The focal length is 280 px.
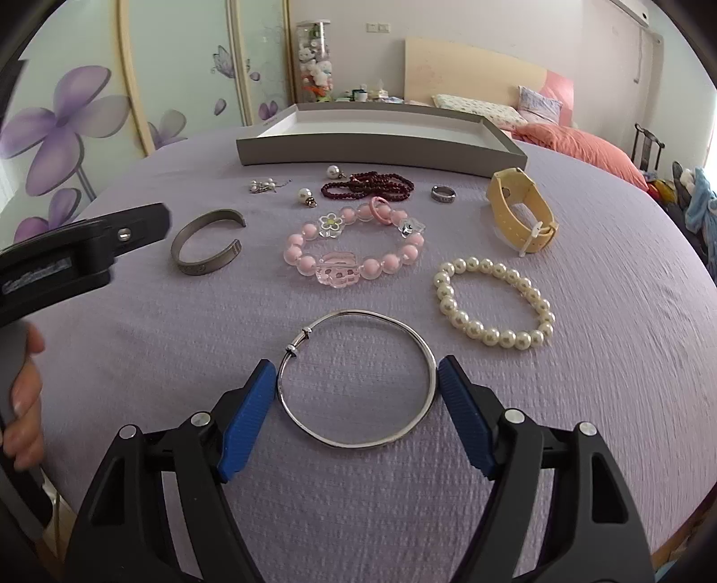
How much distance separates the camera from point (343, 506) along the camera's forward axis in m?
0.083

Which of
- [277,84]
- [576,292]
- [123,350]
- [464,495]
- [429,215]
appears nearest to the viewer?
[464,495]

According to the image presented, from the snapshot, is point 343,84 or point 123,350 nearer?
point 123,350

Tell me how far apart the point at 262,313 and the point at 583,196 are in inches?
15.28

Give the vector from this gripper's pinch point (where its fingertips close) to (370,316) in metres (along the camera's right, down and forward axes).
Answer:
(0.006, -0.023, 0.014)

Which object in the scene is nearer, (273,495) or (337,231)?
(273,495)

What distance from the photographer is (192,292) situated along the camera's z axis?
6.21 inches

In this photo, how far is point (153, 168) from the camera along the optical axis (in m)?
0.347

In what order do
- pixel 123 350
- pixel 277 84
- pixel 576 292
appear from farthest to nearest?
pixel 277 84 > pixel 576 292 > pixel 123 350

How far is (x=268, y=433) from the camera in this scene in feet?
0.340

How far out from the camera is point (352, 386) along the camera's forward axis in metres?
0.119

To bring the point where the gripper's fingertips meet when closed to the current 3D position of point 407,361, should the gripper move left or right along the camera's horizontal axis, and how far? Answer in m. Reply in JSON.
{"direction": "right", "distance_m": 0.022}

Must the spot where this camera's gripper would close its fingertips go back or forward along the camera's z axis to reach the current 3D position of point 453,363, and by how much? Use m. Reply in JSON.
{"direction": "back", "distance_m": 0.023}

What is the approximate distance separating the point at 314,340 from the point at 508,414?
0.312 feet

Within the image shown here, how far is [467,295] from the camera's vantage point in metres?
0.151

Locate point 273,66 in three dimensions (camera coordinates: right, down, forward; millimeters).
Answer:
(-576, -1538, 1361)

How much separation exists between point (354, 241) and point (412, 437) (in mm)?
127

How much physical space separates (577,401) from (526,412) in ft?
0.118

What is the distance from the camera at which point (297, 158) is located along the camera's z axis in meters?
0.275

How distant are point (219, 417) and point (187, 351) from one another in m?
0.077

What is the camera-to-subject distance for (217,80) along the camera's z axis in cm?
90.9

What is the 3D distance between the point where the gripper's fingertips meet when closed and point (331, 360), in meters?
0.014

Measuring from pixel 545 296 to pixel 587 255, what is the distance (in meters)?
0.090

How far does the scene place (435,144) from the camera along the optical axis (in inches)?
9.44

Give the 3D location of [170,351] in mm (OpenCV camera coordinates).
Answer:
(-107, 34, 129)

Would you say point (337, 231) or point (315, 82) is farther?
point (315, 82)

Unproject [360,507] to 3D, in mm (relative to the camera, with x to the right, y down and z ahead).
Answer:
(1, 84, 83)
